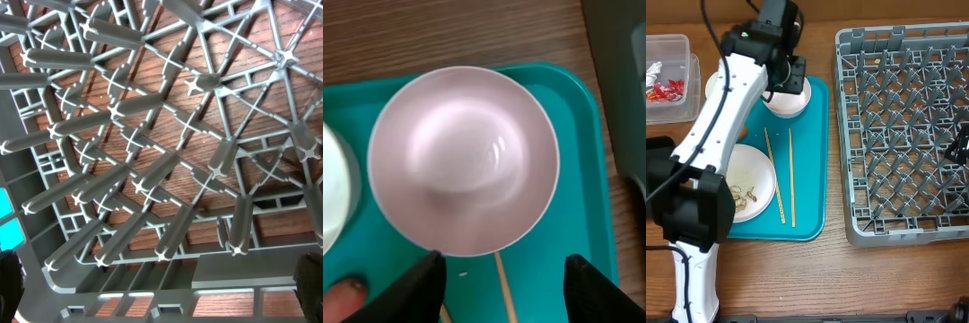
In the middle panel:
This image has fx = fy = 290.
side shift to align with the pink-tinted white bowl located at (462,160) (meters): 0.032 to the left
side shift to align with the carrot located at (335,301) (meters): 0.119 to the left
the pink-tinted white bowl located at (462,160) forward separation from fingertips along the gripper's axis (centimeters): 12.7
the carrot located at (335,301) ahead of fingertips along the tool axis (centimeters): 6.9
